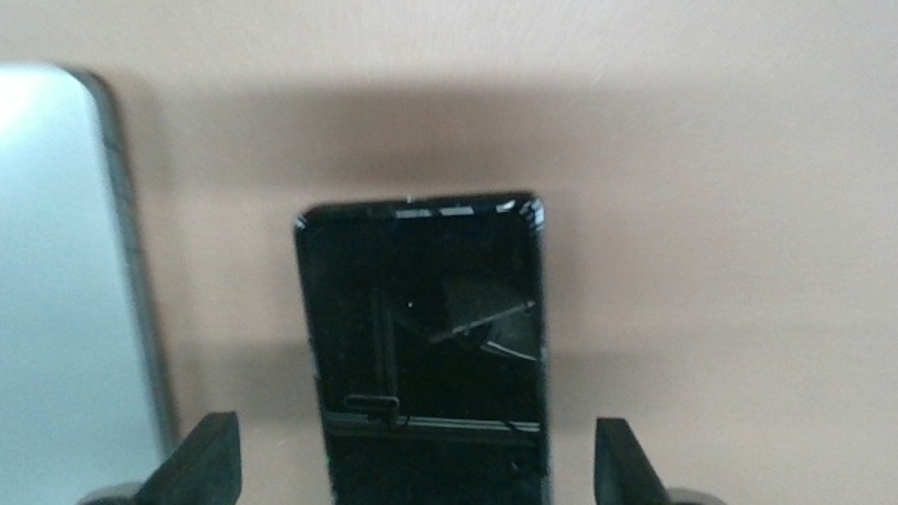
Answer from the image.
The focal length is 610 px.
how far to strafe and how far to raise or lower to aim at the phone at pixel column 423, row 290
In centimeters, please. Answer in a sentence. Move the gripper 0.0 cm left and 3.7 cm up.
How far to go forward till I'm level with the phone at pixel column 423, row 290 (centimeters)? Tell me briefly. 1.0 cm in the pointing direction.
